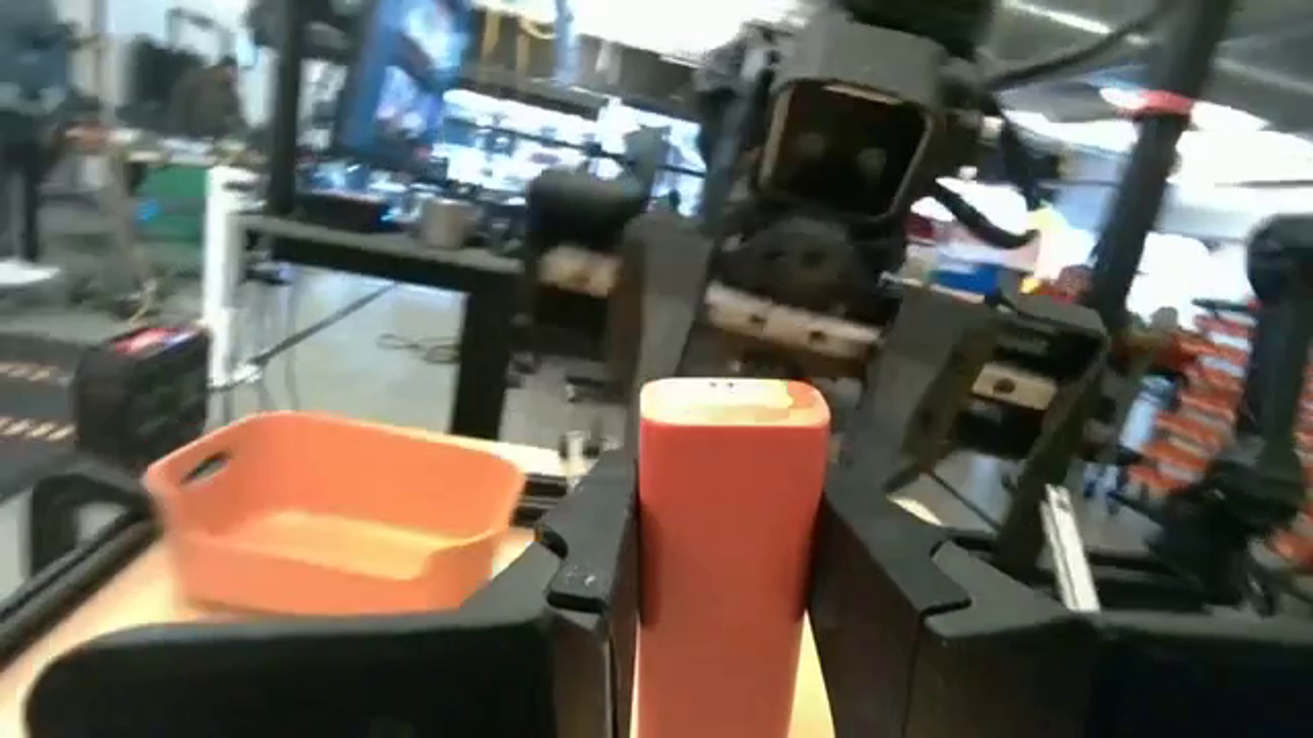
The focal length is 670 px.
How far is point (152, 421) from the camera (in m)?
2.052
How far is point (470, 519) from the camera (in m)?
0.504
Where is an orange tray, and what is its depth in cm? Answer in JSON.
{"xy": [339, 515], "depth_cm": 50.3}
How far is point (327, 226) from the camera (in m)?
1.068
